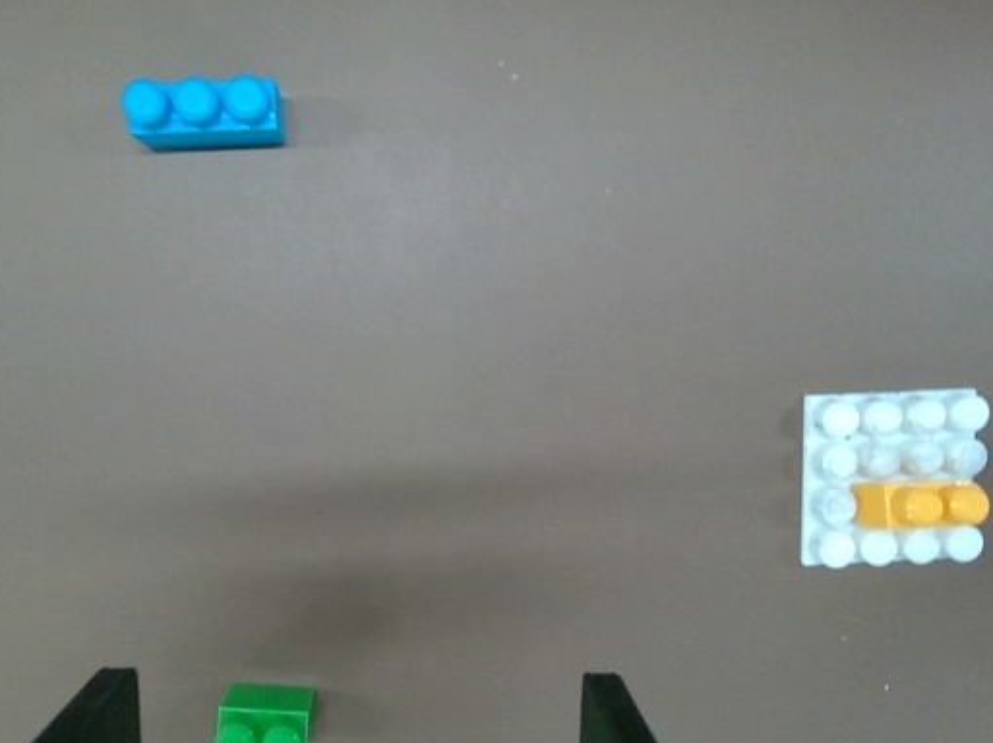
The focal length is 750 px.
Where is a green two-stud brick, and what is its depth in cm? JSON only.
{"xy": [264, 722], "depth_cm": 51.6}
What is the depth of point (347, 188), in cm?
51.4
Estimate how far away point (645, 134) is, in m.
0.52
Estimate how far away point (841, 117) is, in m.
0.52
